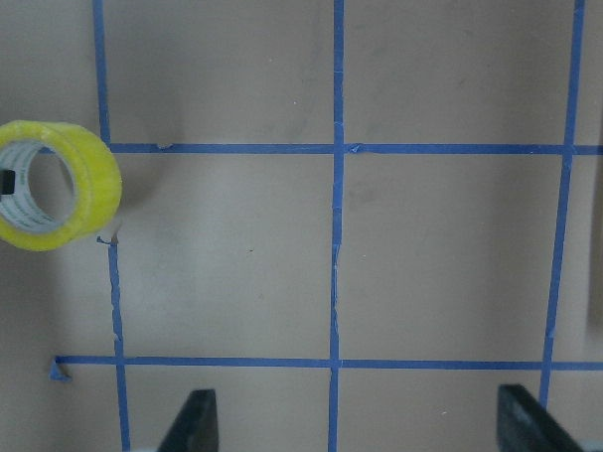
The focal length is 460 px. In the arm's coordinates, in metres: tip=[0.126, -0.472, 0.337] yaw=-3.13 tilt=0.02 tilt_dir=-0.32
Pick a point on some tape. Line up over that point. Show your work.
Tape: pixel (27, 227)
Spot straight below the gripper: (338, 250)
Gap right in the picture: about -0.276 m
Gap up in the picture: about 0.040 m
Picture right, in the arm's axes = (cos(yaw), sin(yaw)) = (cos(-3.13), sin(-3.13)) = (-1.000, -0.012)
Picture up, in the arm's axes = (-sin(yaw), cos(yaw)) = (0.012, -1.000)
Move = gap right * picture right + gap up * picture up = -0.276 * (-1.000, -0.012) + 0.040 * (0.012, -1.000) = (0.276, -0.037) m
New position = tip + move = (0.126, -0.472) + (0.276, -0.037) = (0.402, -0.509) m
Length of the move = sqrt(0.276^2 + (-0.037)^2) = 0.278 m
Lined up before moving (within 0.02 m)? 0.278 >= 0.02, so no
